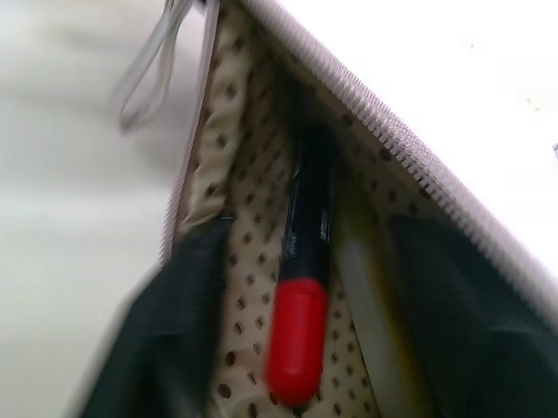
What distance separates pixel column 200, row 116 from the camera?

0.086 m

In three-dimensional space, how far apart are pixel column 351, row 338 and pixel column 187, row 181?

0.071 m

How far into the scene is pixel column 261, row 252, counting from the camera?

0.105 m

